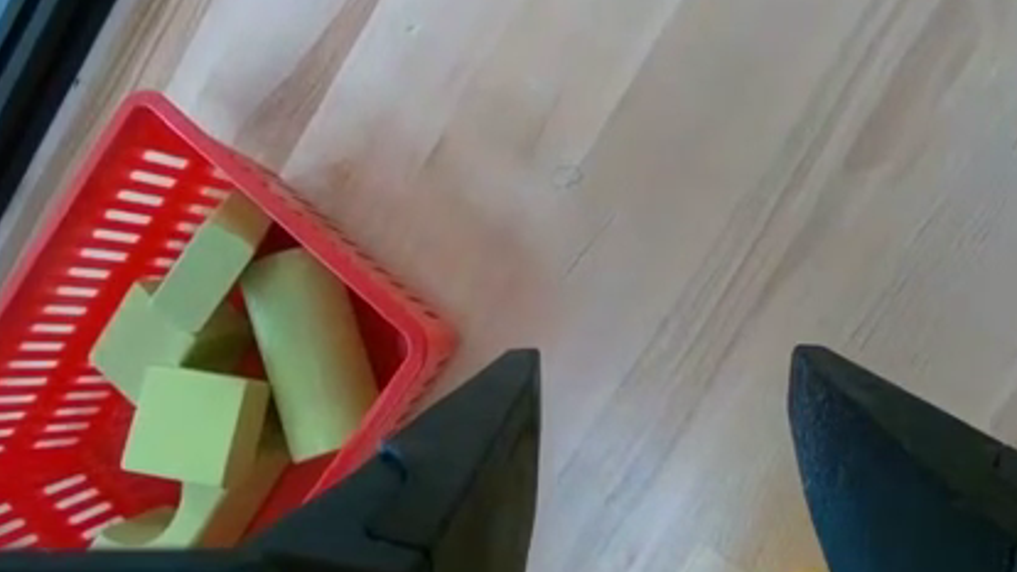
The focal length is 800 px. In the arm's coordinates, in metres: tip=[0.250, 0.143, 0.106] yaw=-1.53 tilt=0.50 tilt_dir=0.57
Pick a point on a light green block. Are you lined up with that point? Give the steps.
Light green block: at (200, 278)
Going straight down, the gripper lands at: (753, 348)
Offset right in the picture ≈ -0.148 m
Offset up in the picture ≈ 0.020 m
Picture right, in the arm's axes = (cos(yaw), sin(yaw)) = (cos(-1.53), sin(-1.53)) = (0.041, -0.999)
Picture up, in the arm's axes = (-sin(yaw), cos(yaw)) = (0.999, 0.041)
Move = offset right × picture right + offset up × picture up = -0.148 × (0.041, -0.999) + 0.020 × (0.999, 0.041) = (0.014, 0.149) m
Goal = tip + move = (0.250, 0.143) + (0.014, 0.149) = (0.264, 0.292) m
Length of the move = √(0.014² + 0.149²) = 0.150 m
Lined up (within 0.02 m)? 0.150 ≥ 0.02, so no
